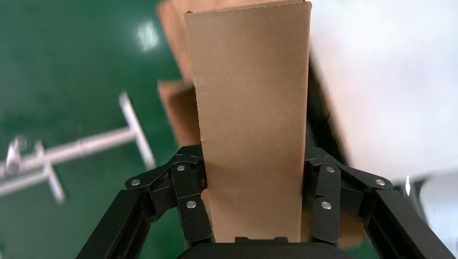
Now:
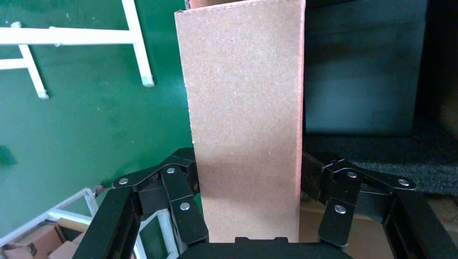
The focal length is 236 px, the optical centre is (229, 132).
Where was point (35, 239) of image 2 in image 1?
out of view
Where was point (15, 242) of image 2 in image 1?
out of view
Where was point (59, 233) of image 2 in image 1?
out of view
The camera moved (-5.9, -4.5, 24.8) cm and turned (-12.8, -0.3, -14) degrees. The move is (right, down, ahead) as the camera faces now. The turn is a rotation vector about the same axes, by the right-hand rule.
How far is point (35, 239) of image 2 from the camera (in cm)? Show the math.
In image 1: out of view, so can't triangulate
Depth by eye ≈ 130.6 cm
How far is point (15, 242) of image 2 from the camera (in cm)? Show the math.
In image 1: out of view, so can't triangulate
Depth by eye ≈ 130.4 cm
